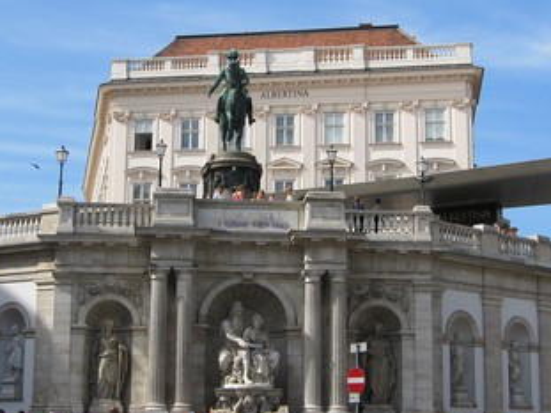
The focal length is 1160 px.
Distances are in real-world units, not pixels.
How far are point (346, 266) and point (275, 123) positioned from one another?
36919 millimetres

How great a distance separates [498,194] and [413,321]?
1286 cm

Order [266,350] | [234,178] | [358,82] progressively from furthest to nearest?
[358,82], [234,178], [266,350]

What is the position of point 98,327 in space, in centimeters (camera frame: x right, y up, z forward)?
(-559, -380, 3661)

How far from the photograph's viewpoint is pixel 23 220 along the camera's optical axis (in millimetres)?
37736

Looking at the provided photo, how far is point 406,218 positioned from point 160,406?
10.1m

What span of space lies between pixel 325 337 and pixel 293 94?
124 ft

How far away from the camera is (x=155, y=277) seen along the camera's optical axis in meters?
35.3

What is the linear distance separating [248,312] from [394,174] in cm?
3471

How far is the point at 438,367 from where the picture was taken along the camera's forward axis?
38136 mm

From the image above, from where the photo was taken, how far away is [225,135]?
140ft

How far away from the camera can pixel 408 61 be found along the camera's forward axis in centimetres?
7170

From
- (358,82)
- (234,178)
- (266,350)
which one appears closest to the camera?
(266,350)

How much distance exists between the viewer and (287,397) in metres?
36.3

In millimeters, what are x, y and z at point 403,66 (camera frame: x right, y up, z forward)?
(7830, 8593, 71136)

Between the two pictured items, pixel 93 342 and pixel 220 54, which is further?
pixel 220 54

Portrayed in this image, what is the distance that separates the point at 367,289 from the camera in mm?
37530

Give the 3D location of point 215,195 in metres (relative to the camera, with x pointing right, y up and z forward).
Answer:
(-2.14, 0.38, 41.17)

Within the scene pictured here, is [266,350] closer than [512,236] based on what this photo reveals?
Yes

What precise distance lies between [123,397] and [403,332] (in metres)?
9.17

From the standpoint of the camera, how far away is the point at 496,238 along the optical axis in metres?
41.0

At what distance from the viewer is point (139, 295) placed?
36.2 metres
